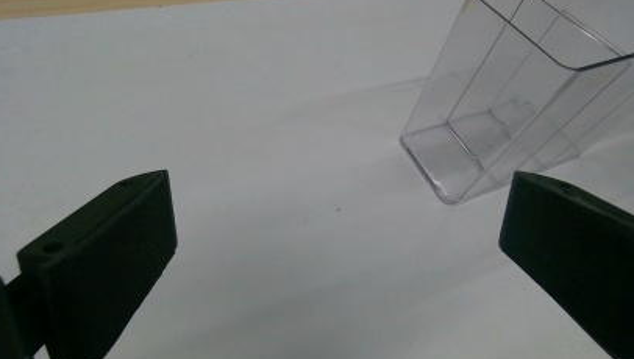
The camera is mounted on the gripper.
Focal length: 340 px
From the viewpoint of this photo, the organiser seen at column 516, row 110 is 5.8 inches away.
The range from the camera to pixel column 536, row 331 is 6.7 inches.
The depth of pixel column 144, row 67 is 9.6 inches.
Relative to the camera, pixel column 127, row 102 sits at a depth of 8.8 inches.
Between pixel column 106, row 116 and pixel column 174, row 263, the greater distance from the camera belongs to pixel column 106, row 116.
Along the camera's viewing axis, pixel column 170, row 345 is 5.9 inches out.
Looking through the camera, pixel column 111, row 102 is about 8.8 inches away.
